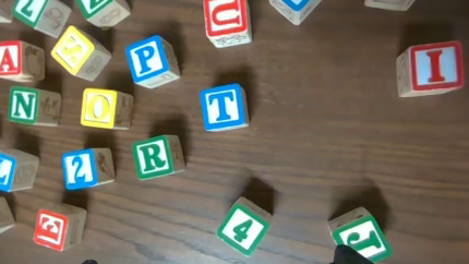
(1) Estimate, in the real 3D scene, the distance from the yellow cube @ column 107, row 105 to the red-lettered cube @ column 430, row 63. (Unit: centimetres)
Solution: 22.9
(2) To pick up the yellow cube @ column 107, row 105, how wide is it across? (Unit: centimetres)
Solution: 4.0
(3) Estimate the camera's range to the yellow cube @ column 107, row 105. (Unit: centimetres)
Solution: 27.9
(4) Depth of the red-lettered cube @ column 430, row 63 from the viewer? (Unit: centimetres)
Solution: 22.4
